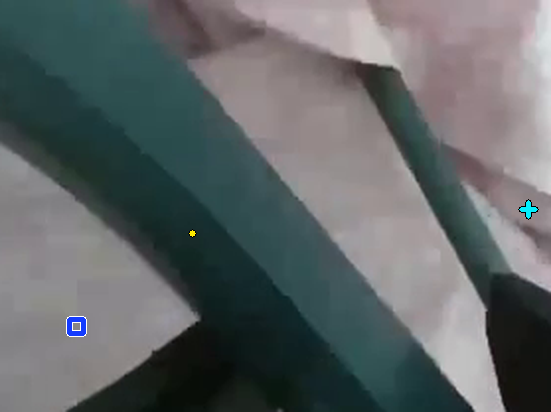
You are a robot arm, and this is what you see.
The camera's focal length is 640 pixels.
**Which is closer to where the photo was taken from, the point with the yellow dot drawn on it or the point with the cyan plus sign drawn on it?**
The point with the yellow dot drawn on it.

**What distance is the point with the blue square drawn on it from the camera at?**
7.9 inches.

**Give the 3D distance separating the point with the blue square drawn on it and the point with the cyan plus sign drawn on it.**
6.0 inches.

